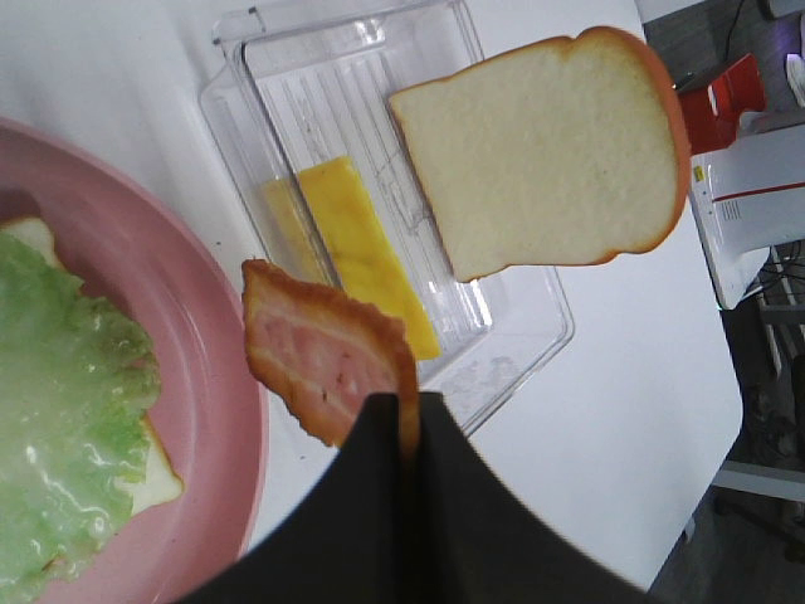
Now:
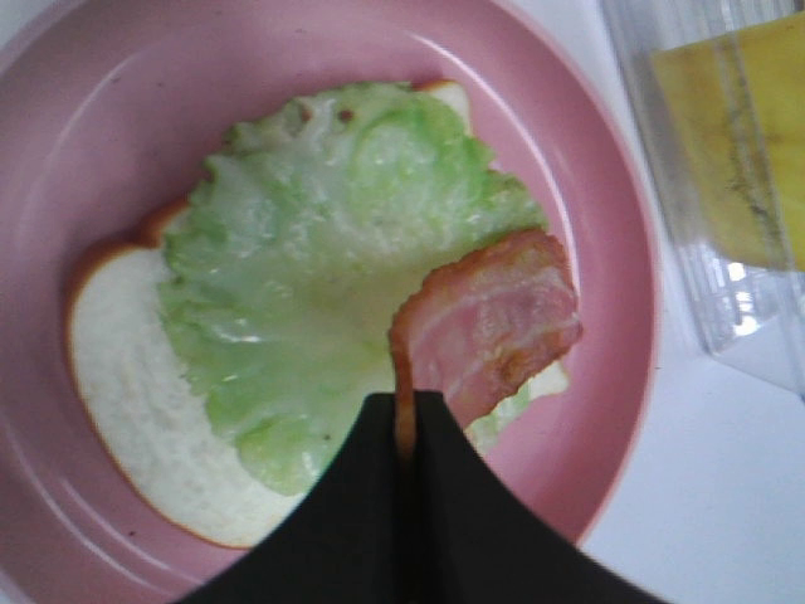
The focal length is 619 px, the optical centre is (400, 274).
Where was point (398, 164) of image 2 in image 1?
out of view
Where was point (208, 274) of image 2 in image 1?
out of view
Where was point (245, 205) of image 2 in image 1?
out of view
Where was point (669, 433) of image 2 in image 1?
hidden
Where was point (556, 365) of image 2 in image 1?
[165, 472]
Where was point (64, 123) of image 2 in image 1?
out of view
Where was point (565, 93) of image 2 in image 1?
[154, 224]
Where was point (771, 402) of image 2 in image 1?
hidden
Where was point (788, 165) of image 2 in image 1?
[351, 277]
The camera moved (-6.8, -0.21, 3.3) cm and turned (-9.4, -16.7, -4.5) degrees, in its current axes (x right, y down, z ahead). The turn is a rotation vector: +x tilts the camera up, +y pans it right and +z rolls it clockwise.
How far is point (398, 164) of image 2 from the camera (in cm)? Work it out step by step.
In image 1: out of view, so can't triangulate
Depth by eye ~ 17.3 cm
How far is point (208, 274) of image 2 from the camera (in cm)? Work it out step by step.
In image 1: out of view, so can't triangulate
Depth by eye ~ 15.4 cm
